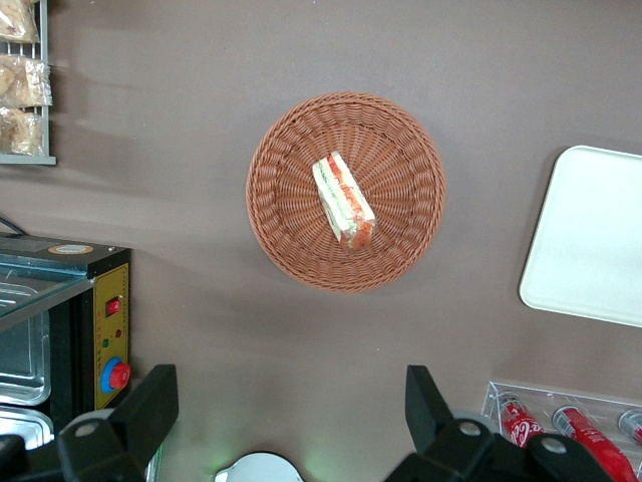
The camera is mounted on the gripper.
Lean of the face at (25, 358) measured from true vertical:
88°
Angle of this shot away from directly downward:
11°
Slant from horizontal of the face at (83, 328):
47°
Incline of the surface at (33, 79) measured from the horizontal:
20°
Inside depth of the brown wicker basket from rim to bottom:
4.4 cm
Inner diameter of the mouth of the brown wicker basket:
27.7 cm
